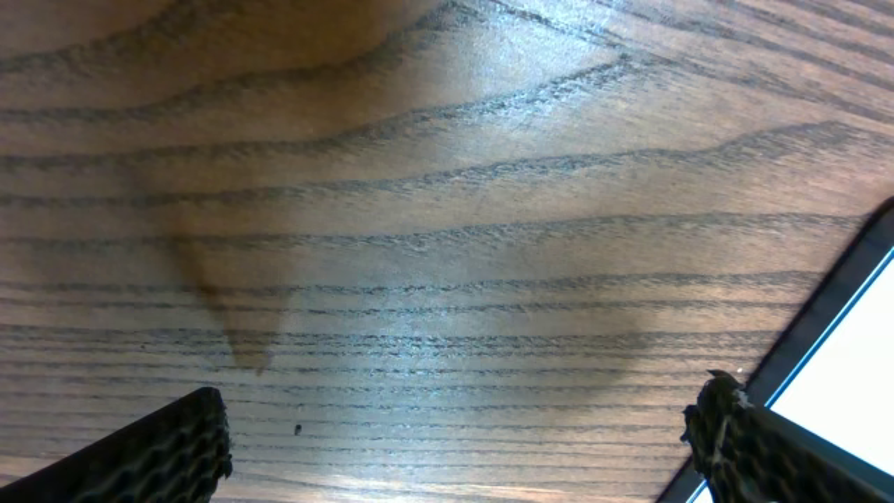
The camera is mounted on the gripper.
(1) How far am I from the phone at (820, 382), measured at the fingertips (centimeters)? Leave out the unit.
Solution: 10.8
